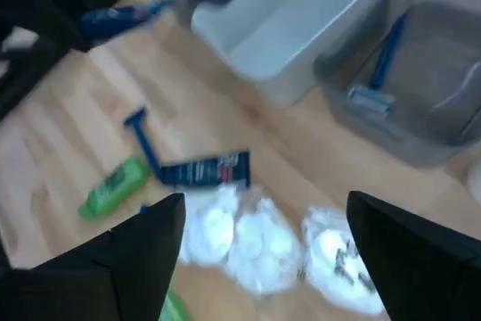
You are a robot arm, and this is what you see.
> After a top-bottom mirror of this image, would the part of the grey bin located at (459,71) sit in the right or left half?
right
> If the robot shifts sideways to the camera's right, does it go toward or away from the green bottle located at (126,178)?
away from
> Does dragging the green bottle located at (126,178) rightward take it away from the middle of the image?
no
